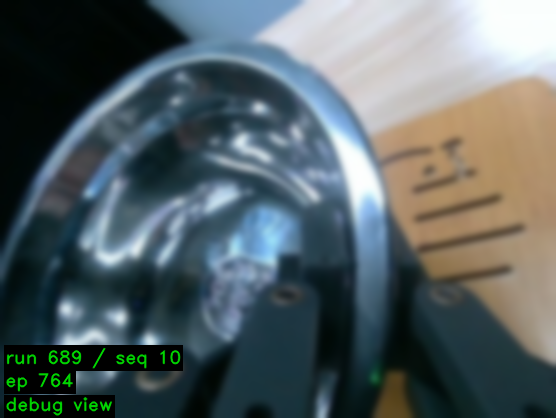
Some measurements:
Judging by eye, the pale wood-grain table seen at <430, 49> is 0.22 meters from the camera.
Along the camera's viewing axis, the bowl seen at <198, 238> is 0.19 meters out.
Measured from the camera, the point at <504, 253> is 0.14 meters away.
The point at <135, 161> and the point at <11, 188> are 1.13 meters apart.
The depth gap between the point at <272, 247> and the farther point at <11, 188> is 0.94 meters.
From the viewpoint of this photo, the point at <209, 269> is 0.18 meters away.
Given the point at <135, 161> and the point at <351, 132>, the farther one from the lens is the point at <135, 161>.
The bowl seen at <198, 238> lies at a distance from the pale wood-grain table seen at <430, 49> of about 0.17 meters.
